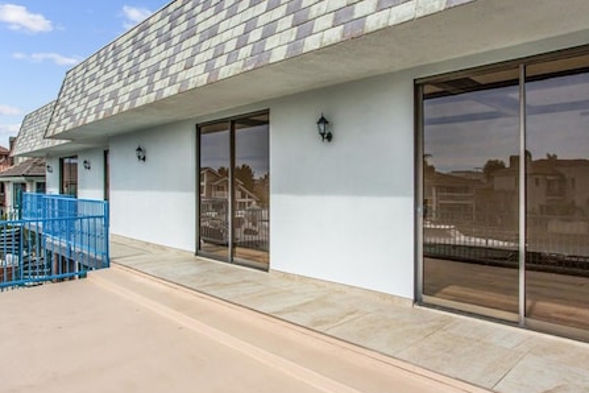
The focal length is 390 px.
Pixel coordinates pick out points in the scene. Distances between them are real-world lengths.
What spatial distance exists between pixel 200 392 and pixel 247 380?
36 cm

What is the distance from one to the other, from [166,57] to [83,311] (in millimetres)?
3942

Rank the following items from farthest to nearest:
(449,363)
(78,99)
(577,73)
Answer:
(78,99)
(577,73)
(449,363)

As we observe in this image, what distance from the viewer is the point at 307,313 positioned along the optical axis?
428cm

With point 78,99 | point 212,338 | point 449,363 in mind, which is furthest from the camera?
point 78,99

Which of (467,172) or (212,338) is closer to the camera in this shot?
(212,338)

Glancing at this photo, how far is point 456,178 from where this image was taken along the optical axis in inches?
263

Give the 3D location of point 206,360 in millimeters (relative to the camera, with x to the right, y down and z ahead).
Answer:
(-769, 1432, 3442)

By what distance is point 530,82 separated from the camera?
482cm

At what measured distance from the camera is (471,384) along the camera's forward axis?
268 cm

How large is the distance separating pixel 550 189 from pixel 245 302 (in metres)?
5.12

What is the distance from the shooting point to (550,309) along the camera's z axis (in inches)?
169

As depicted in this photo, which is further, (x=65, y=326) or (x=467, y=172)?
(x=467, y=172)

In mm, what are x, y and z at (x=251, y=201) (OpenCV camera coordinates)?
(-759, 78, 6897)

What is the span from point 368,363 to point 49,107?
15.7 meters

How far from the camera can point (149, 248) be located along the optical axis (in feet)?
29.9

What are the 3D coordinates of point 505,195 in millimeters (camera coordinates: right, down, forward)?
(3560, -14, 6507)

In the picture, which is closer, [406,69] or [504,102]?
[406,69]

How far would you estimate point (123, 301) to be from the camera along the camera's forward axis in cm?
536

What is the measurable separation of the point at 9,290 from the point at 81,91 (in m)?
5.17

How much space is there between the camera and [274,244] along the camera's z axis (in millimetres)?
6227

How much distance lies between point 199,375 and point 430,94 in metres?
4.08

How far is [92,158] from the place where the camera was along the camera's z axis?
12.7 m
